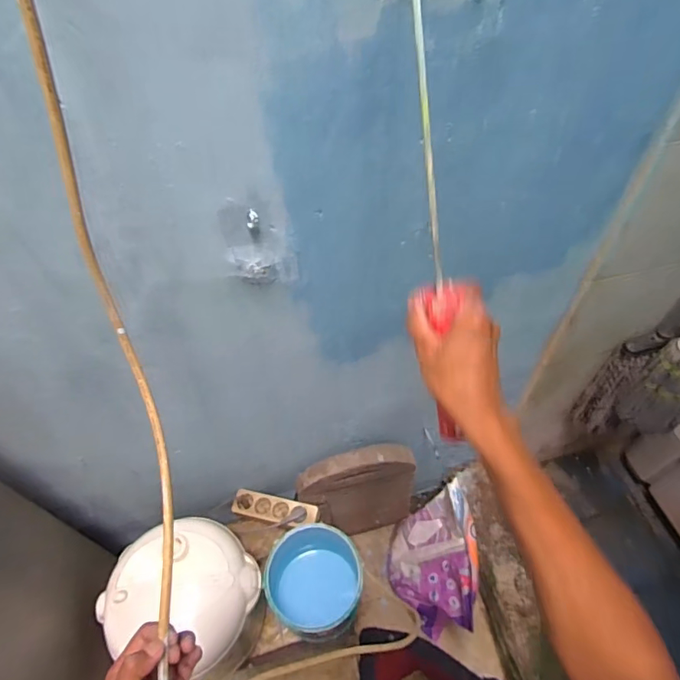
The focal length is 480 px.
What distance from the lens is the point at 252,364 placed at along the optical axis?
0.789m

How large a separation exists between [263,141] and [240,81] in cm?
6.2

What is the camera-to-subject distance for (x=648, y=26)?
19.32 inches

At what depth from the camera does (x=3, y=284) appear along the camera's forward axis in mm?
560

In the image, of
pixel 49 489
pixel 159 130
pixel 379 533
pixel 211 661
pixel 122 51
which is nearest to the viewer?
pixel 122 51

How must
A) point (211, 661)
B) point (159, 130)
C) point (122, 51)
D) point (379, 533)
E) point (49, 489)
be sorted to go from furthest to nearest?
point (379, 533) > point (49, 489) > point (211, 661) > point (159, 130) > point (122, 51)

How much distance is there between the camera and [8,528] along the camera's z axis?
0.705m

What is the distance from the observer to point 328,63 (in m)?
0.455

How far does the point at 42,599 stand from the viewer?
2.415 ft

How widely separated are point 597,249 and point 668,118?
208mm

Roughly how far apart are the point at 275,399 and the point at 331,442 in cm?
23.4

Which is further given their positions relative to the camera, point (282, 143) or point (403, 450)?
point (403, 450)

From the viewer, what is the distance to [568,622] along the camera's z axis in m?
0.347

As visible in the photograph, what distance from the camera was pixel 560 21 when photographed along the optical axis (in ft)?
1.542

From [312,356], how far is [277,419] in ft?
0.719

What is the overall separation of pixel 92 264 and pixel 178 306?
23.2cm

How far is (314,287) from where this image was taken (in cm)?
67.4

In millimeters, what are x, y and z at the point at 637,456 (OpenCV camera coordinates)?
(876, 344, 1408)

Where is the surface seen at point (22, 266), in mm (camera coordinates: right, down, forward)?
(-360, -83, 542)

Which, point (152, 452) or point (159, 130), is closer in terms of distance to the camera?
point (159, 130)

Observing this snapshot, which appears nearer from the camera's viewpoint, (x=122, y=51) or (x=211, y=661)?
(x=122, y=51)

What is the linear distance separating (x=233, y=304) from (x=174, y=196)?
7.29 inches

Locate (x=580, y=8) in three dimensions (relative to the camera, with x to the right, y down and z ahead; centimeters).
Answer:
(23.5, -32.3, 46.6)
